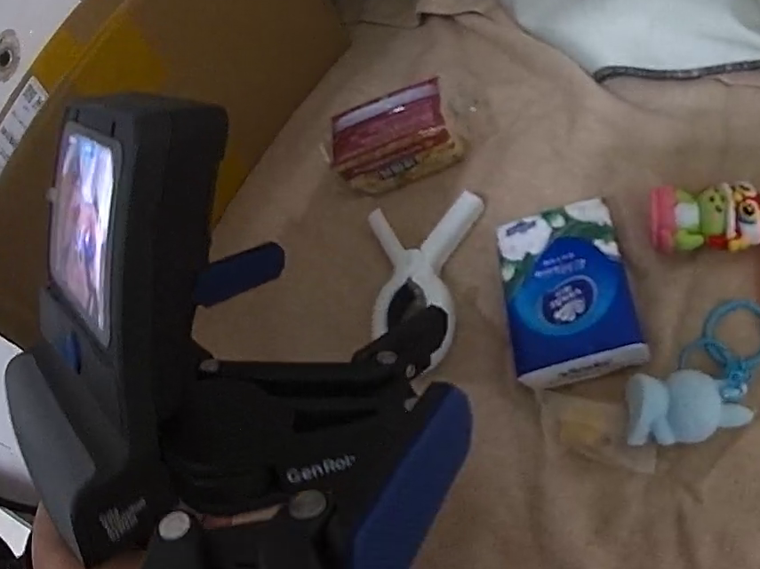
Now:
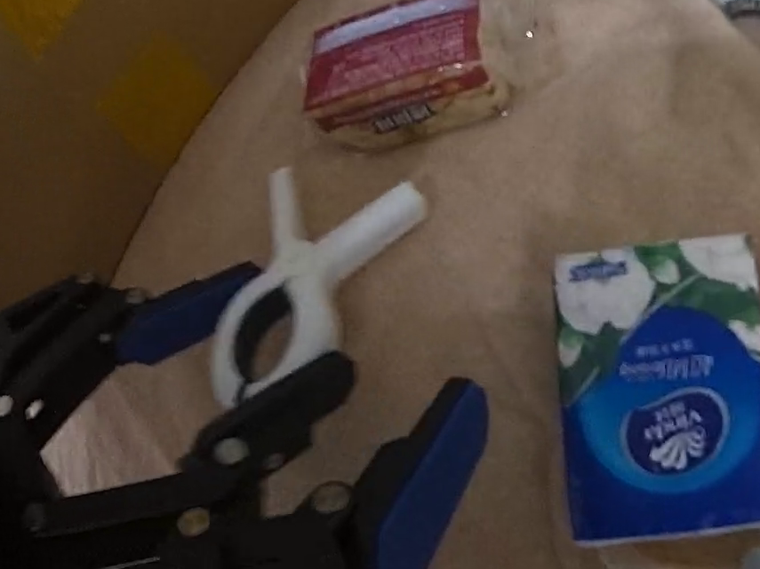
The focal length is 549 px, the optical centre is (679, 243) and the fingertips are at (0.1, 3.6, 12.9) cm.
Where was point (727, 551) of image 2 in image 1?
[617, 389]
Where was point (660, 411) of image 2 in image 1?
[558, 291]
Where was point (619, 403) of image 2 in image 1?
[535, 291]
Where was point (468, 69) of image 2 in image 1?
[438, 131]
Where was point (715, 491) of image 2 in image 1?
[592, 329]
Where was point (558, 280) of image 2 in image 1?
[499, 237]
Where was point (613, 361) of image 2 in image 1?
[531, 271]
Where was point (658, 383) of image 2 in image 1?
[556, 277]
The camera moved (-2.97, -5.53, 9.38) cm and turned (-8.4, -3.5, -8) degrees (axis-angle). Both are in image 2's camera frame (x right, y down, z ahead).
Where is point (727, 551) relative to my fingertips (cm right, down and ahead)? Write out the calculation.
In image 1: (617, 389)
Lens distortion: too large to triangulate
Estimated depth ≈ 12.5 cm
Right of the camera ≈ 1.2 cm
Down from the camera ≈ 7.9 cm
Offset = (right, down, depth) − fingertips = (1.2, 7.9, 12.5) − (0.1, 3.6, 12.9) = (1.1, 4.3, -0.4) cm
Would the fingertips close on that exact spot? no
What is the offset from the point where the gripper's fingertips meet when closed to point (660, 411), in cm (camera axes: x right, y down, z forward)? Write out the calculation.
In image 1: (558, 291)
Lens distortion: small
Corrected for the turn = (558, 291) rotated by (8.4, 3.5, 8) degrees = (593, 196)
Parallax in y = 196 − 411 = -215 px
Pixels from centre = 196 − 243 = -47 px
Depth = (focal length × move down − pixels from centre × move ahead) / parallax = (549 × (-5.53) − (-47) × 9.38) / (-215) = (-3035.97 − (-440.86)) / (-215) = -2595.11 / (-215) = 12.1 cm
Right of the camera = (x − centre x) × depth / focal length = (660 − 679) × 12.1 / 549 = -0.4 cm
Down from the camera = (y − centre y) × depth / focal length = (411 − 243) × 12.1 / 549 = 3.7 cm
Offset = (right, down, depth) − fingertips = (-0.4, 3.7, 12.1) − (0.1, 3.6, 12.9) = (-0.5, 0.1, -0.8) cm
Would the fingertips close on that exact spot? yes
